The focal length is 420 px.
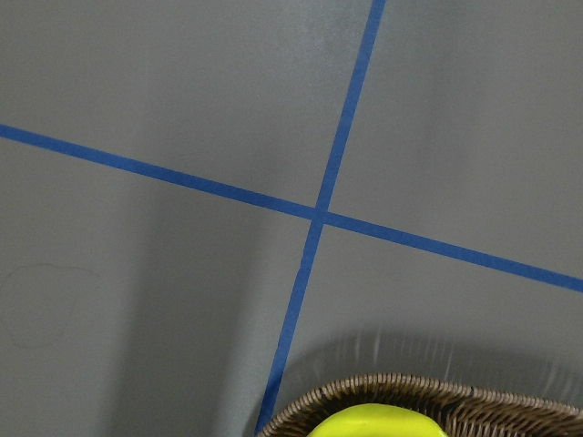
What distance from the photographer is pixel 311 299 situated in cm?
33.4

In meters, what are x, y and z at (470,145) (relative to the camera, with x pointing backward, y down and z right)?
(-0.333, -0.057, 0.142)

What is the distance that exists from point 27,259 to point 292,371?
9.04 inches

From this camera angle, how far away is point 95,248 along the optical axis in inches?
13.18

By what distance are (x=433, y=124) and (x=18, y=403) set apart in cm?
39.9

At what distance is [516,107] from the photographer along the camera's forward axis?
0.333 meters

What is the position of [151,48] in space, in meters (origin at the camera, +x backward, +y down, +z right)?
(-0.335, -0.134, -0.112)

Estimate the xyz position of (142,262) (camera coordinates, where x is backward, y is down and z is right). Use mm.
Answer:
(-334, 36, -119)

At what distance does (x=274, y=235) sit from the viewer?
0.334 m

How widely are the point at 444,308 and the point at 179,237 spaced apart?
0.217 metres

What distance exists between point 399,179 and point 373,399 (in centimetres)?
16.7

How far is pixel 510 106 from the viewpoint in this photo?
1.091ft

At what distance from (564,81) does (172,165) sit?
31.8 cm

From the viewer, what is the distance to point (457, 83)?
333 mm

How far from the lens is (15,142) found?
1.100 ft

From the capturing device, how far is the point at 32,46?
33.5 centimetres

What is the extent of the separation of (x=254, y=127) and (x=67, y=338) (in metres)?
0.225

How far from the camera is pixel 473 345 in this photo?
332 mm
